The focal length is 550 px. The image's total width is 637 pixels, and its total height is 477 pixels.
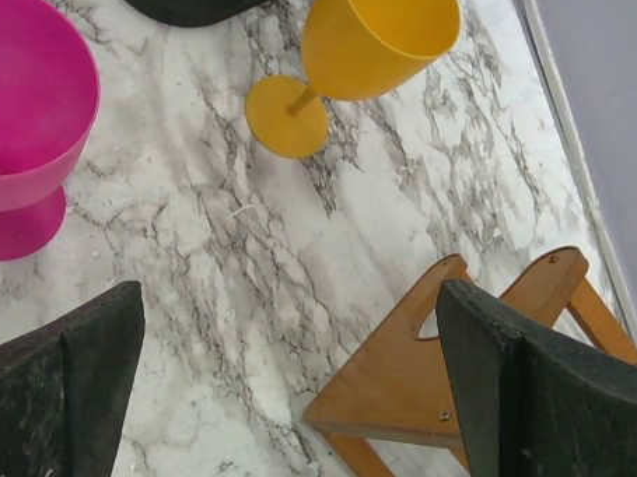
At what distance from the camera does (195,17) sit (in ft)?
1.392

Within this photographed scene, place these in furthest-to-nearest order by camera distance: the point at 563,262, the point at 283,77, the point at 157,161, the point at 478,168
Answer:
the point at 478,168 > the point at 283,77 > the point at 157,161 > the point at 563,262

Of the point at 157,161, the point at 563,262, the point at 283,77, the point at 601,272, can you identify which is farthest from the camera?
the point at 601,272

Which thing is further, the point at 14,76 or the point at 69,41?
the point at 14,76

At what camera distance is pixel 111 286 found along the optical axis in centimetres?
36.2

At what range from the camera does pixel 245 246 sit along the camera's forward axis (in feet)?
1.353

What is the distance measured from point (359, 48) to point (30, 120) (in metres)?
0.179

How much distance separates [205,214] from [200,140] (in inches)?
2.31

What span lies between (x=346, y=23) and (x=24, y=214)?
23.0cm

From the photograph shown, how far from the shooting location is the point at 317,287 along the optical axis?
1.419 ft

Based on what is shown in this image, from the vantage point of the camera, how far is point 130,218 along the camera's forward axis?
14.86 inches

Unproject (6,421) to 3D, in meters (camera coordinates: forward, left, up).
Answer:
(0.081, 0.046, -0.027)

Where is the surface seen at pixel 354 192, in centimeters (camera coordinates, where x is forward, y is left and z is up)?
(47.1, -3.1, 4.0)

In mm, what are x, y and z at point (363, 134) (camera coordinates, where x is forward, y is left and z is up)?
(490, -40, 93)

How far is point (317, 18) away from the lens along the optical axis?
329 millimetres

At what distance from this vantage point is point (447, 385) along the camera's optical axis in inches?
11.65

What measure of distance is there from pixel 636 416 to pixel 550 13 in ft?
2.316

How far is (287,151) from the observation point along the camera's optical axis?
445 mm

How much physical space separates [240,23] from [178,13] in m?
0.059

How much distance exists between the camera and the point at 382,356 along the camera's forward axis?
39.0 cm

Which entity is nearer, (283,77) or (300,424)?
(300,424)

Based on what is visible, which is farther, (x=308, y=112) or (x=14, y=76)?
(x=308, y=112)

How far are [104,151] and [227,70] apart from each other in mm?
123
